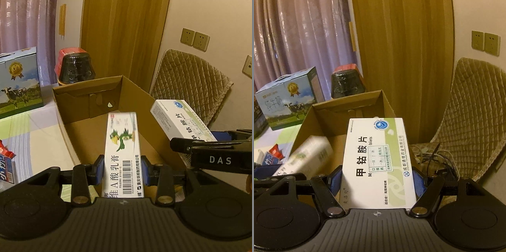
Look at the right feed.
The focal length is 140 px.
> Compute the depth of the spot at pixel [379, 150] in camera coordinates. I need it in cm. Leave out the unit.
14.1
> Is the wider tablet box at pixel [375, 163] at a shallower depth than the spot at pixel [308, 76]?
yep
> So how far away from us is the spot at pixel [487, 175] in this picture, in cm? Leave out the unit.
53.6
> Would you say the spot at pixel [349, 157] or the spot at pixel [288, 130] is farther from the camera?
spot at pixel [288, 130]
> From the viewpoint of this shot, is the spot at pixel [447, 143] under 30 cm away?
nope
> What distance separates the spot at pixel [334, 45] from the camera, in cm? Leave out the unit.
120.5
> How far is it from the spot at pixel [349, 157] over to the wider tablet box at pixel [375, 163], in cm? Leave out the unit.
2.6
